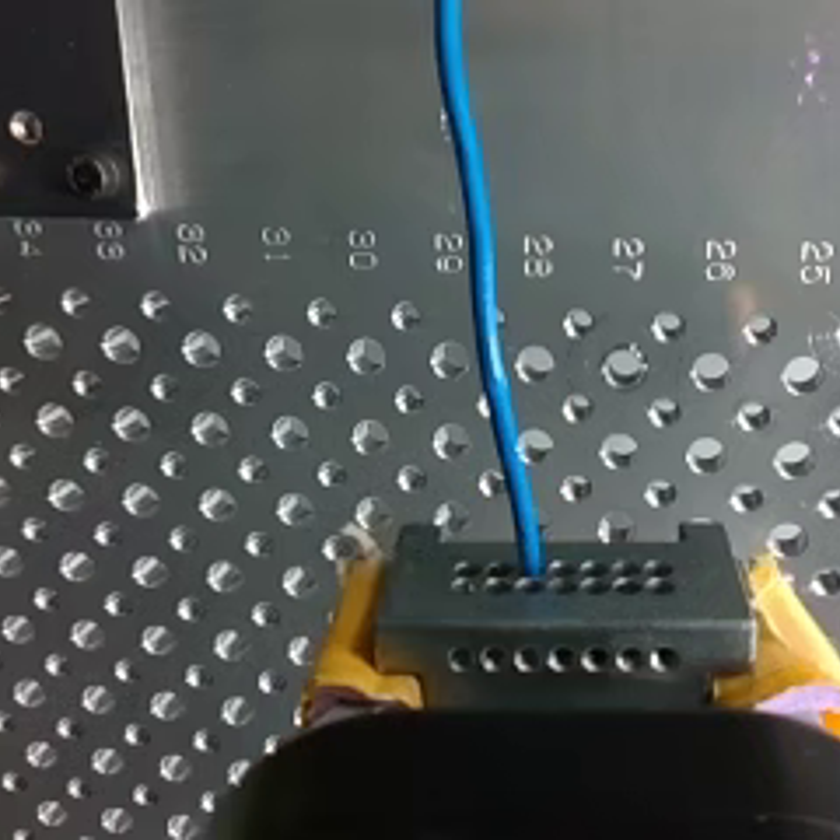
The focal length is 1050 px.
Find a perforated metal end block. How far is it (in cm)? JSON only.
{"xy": [614, 635], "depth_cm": 11.3}
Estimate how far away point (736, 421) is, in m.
0.239
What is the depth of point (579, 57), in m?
0.218
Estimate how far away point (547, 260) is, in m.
0.233
